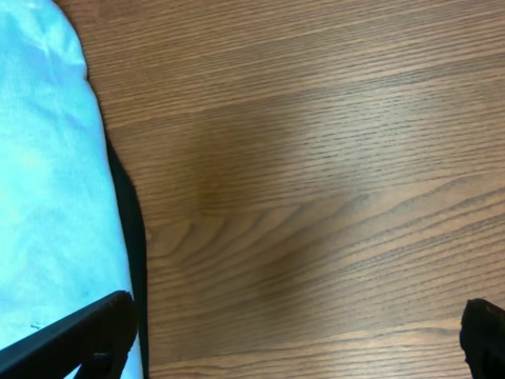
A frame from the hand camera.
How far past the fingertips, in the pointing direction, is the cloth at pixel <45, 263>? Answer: 150 mm
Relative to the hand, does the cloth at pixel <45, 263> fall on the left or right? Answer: left
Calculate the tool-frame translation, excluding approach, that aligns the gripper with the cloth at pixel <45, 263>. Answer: 208 mm left, 103 mm down
